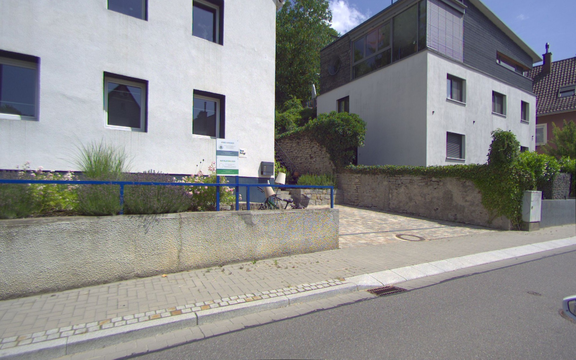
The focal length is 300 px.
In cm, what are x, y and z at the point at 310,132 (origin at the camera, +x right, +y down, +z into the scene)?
(101, -245, 1509)

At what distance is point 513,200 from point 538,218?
192 cm

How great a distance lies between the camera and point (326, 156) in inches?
581

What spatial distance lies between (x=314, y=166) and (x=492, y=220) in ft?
26.0

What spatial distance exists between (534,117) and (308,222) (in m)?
27.5

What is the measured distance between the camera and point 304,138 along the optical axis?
15714 millimetres

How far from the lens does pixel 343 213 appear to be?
35.3 ft

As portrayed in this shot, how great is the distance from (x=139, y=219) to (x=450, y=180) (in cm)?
1058

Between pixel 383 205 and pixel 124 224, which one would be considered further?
pixel 383 205

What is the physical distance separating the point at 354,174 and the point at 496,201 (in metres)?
5.54

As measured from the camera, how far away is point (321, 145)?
14958 millimetres

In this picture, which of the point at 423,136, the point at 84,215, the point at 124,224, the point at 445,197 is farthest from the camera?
the point at 423,136

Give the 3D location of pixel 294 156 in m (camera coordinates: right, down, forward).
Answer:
(0.25, -1.33, 16.19)

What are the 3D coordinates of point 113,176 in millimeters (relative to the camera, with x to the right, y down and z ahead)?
(-2681, -84, 4477)

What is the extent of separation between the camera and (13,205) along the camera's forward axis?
3604mm

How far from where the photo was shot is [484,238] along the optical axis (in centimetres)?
762

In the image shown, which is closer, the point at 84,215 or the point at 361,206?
the point at 84,215

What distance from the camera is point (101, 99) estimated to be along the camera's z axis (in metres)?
6.42

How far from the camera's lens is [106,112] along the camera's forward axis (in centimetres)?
649

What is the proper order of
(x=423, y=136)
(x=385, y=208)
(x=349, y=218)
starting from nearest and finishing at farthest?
1. (x=349, y=218)
2. (x=385, y=208)
3. (x=423, y=136)

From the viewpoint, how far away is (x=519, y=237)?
788 centimetres

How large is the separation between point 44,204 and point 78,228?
68 centimetres

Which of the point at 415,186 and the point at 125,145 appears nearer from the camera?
the point at 125,145
